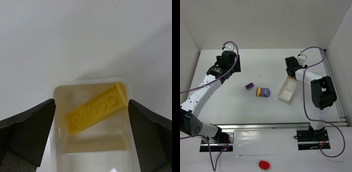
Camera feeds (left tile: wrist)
the point at (8, 18) distance from the white container @ (58, 143): 22.0cm.
camera-to-point at (73, 117) distance: 20.0cm.
the long yellow lego plate @ (97, 109) to the point at (143, 71) dist: 10.4cm.
deeper object, the point at (127, 110) vs the point at (48, 11): The point at (48, 11).
the white container @ (58, 143) camera range: 17.5cm.
